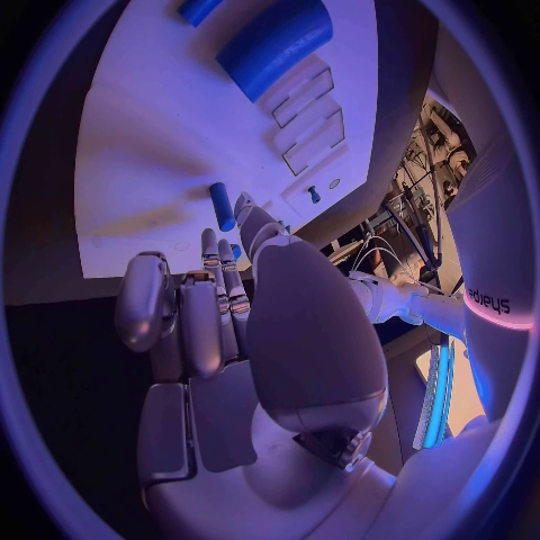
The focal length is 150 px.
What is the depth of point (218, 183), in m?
0.14
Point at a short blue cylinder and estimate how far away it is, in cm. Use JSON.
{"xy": [222, 205], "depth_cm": 12.9}
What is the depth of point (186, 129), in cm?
8.6
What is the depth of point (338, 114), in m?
0.10
